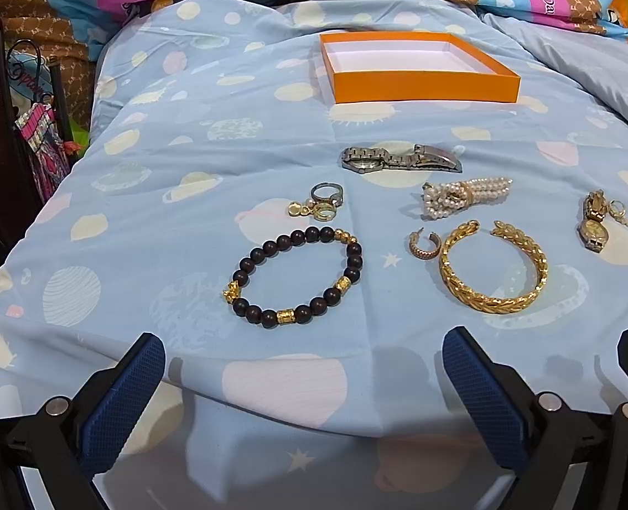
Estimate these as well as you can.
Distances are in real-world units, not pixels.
Input: Could you work out the distance between the spot at (214,204) and the spot at (539,238)? Reply in plain English.
Output: I'd say 20.6 cm.
Input: Okay, the spot at (214,204) versus the spot at (539,238): which one's closer to the camera? Reply in plain English.
Output: The spot at (539,238) is in front.
Input: How far do you reckon the spot at (165,110) is from the spot at (521,212)? Reply in plain English.
Output: ~38.2 cm
Input: Judging by depth only, is the spot at (238,118) nearer to the viewer than the spot at (316,258)?
Output: No
Input: Please give distance of the spot at (316,258) from the spot at (258,389). Reply in plain English.
Output: My estimate is 7.7 cm.
